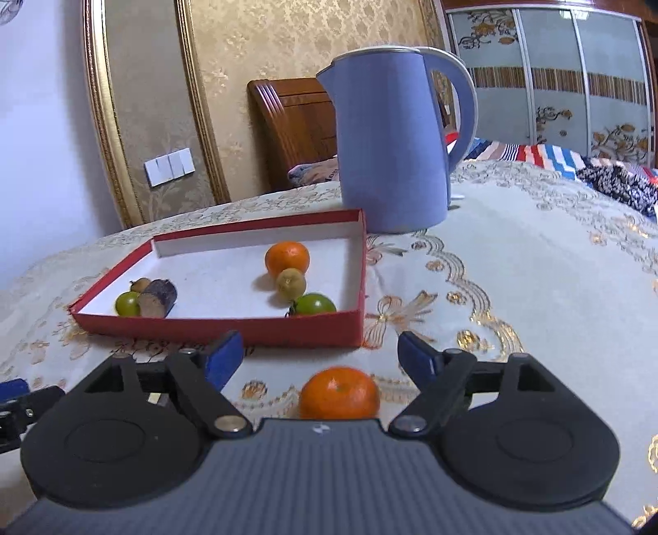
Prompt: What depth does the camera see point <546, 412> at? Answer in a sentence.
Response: Its depth is about 49 mm.

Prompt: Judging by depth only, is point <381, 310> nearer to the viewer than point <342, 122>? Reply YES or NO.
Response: YES

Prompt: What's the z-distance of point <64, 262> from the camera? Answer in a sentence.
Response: Point <64, 262> sits about 552 mm away.

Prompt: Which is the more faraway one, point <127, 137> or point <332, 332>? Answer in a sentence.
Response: I'd go with point <127, 137>.

